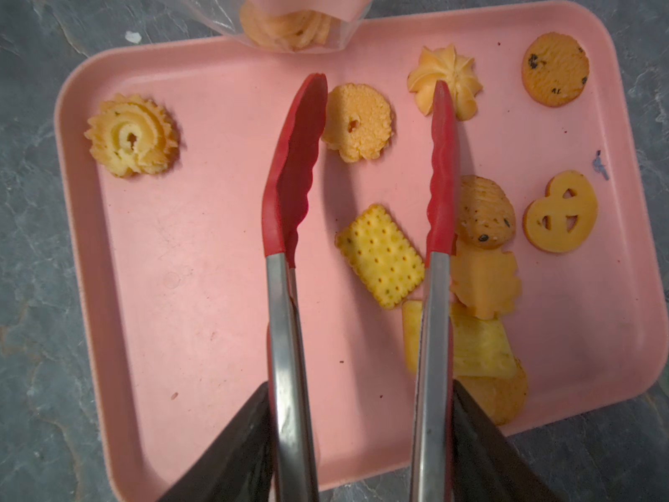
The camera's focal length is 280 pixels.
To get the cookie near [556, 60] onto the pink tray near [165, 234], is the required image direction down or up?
down
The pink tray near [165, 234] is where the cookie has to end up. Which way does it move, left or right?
left
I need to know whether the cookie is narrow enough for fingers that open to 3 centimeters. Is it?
no
